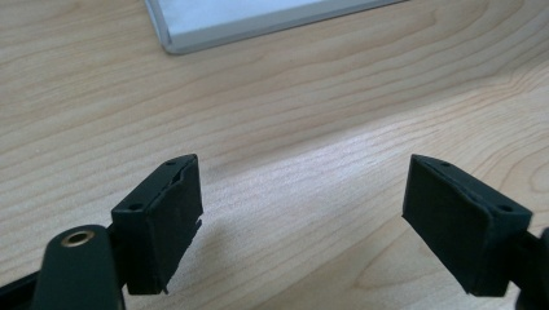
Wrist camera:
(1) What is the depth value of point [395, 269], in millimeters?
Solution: It's about 109 mm away.
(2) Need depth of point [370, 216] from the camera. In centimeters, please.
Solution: 12.0 cm, roughly.
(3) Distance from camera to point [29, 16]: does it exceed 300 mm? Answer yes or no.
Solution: no
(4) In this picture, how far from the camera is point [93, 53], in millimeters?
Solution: 163 mm or so.
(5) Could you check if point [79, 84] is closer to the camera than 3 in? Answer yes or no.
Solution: no
